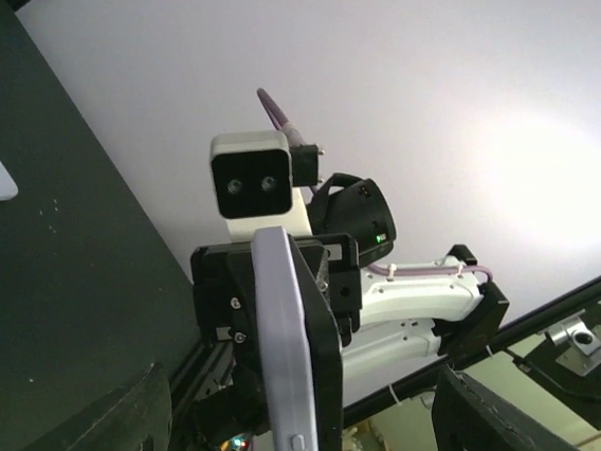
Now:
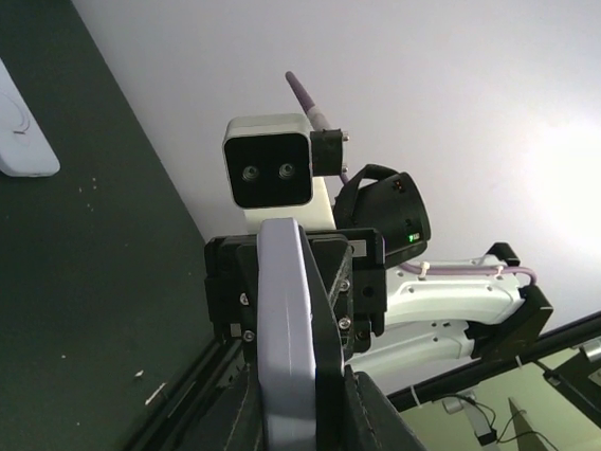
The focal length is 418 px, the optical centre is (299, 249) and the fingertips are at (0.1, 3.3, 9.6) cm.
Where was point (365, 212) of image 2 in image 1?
[335, 217]
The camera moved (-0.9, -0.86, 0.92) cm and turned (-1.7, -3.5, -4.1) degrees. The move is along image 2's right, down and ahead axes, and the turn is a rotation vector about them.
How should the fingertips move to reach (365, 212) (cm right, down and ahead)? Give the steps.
Same point in image 1: (335, 217)
Lens distortion: small
Without the rotation = (335, 217) rotated by (1.7, 3.5, 4.1) degrees = (364, 208)
Disparity in y = 208 − 212 = -4 px, too small to triangulate
Depth ≈ 29.8 cm
Right of the camera = (x − centre x) × depth ÷ focal length = (365 − 299) × 29.8 ÷ 418 = 4.7 cm
Down from the camera = (y − centre y) × depth ÷ focal length = (212 − 249) × 29.8 ÷ 418 = -2.6 cm
From the fingertips = (right, down, depth) − fingertips = (4.7, -2.6, 29.8) − (0.1, 3.3, 9.6) = (4.6, -5.9, 20.2) cm
Would the fingertips close on that exact spot? no
